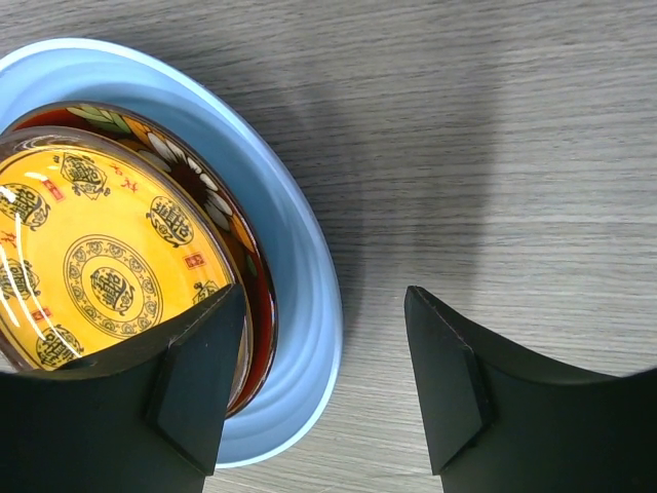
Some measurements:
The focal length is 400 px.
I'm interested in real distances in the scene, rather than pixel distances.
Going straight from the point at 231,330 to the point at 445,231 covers 8.5 centimeters.
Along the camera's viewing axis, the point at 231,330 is 13.0 centimeters out.
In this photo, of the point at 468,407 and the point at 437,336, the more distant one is the point at 437,336.
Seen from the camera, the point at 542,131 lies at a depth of 13.0 centimeters.
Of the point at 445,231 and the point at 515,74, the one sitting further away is the point at 445,231.
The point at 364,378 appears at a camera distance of 18.6 centimeters.
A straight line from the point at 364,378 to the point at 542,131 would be 12.5 centimeters long.
